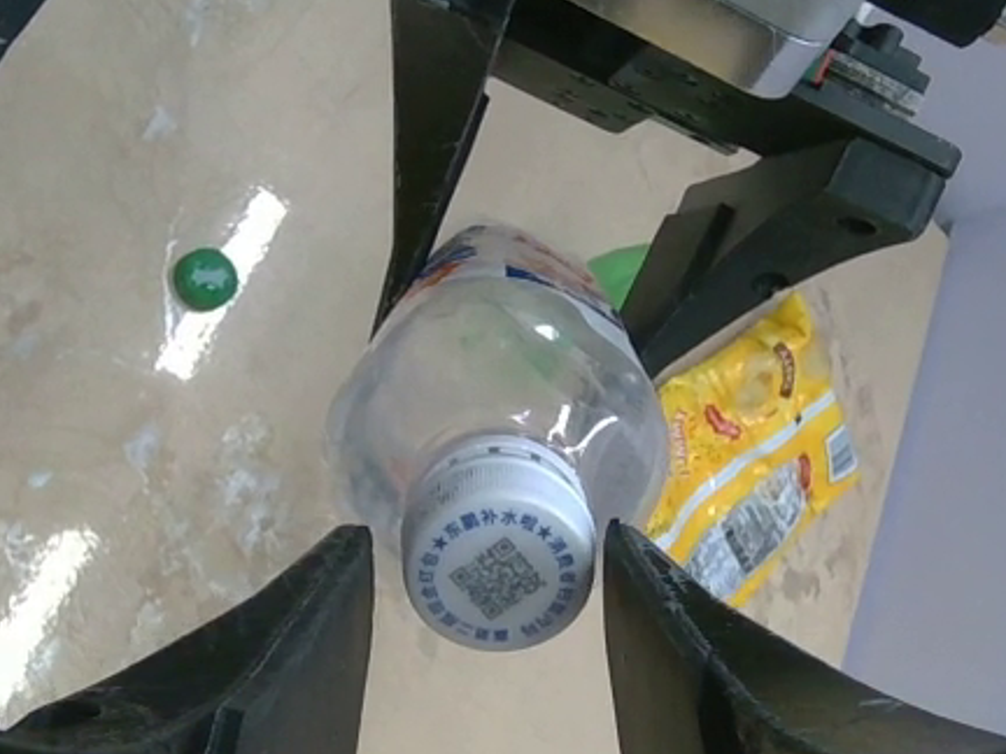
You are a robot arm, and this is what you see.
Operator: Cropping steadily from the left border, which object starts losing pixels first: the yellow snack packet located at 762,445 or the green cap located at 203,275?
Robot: the green cap
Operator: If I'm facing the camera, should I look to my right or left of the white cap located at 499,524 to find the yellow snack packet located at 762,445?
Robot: left
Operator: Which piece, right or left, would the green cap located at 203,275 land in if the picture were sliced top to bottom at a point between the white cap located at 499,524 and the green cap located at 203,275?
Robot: left
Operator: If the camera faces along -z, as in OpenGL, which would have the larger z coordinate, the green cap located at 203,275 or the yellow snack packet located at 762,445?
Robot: the green cap
